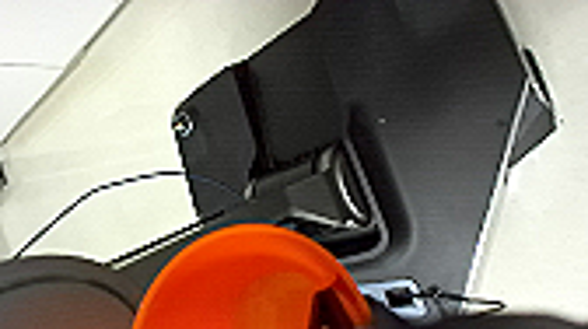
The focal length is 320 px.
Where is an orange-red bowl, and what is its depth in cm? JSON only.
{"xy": [253, 281], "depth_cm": 17.3}
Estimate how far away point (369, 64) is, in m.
0.47
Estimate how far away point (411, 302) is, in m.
0.45
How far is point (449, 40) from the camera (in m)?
0.41
